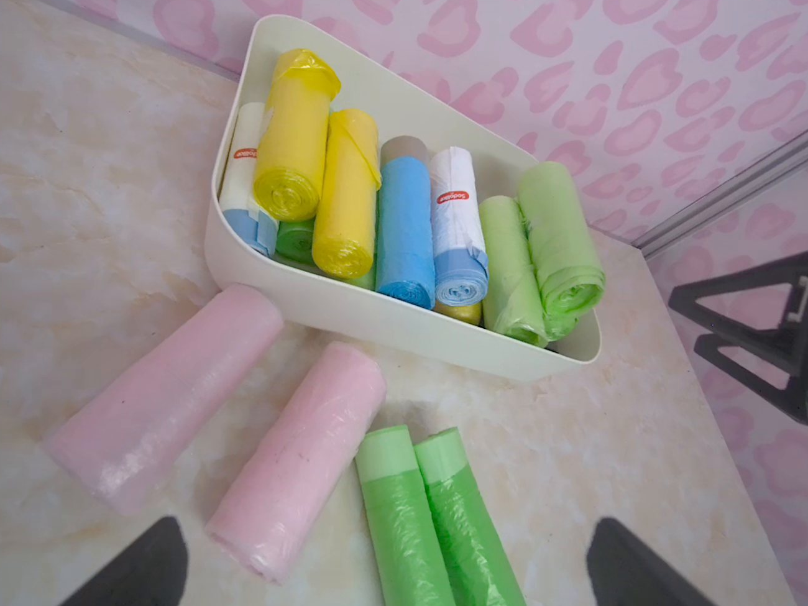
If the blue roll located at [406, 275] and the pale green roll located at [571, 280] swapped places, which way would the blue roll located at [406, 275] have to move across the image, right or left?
Right.

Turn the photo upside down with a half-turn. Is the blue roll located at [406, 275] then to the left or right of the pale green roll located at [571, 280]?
Right.

